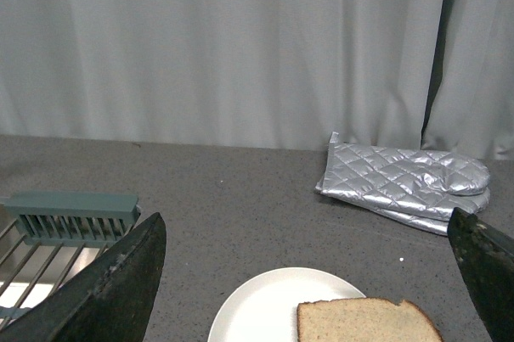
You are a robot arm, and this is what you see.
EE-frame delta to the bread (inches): right: 3.0, down: 9.8, forward: 5.1
